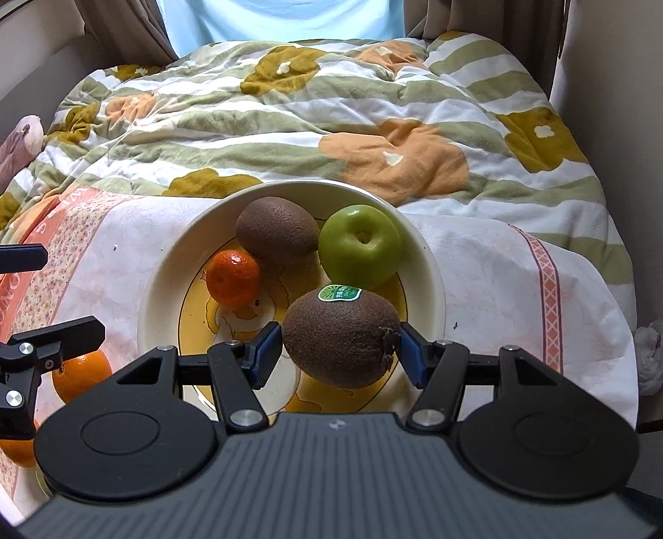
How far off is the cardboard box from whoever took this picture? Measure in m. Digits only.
Cardboard box not found

What is the depth value of the point at (322, 195)? Measure in m. Digits only.
0.231

Find a kiwi and give the pixel.
(276, 226)

please estimate depth for the point at (320, 110)
Measure in m. Digits only.
0.644

How far is the mandarin @ (232, 277) away from the point at (440, 506)? Measure in m. Digits only.
0.177

depth from camera for the green sticker
Measure in m. Digits only.
0.131

Give a pixel on a green apple, and its distance along the optical axis in m.
(360, 246), 0.174 metres

